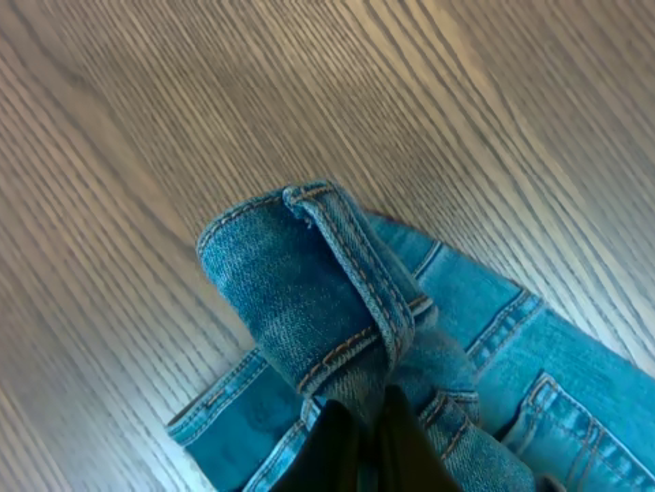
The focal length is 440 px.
Q1. How much depth separates the surface at (x=566, y=458) from the surface at (x=113, y=118) (mm)?
A1. Approximately 46mm

Q2. Work out how far the surface at (x=109, y=422) is from the camera's viewpoint. In mm, please.
A2. Approximately 233mm

Q3. Please report the distance between the lens and the surface at (x=89, y=108). In mm, please.
A3. Approximately 237mm

Q4. Is the surface at (x=22, y=67) less than 400mm from the camera?
A4. Yes

Q5. Say the depth of the surface at (x=261, y=110). In mm, please.
A5. Approximately 223mm

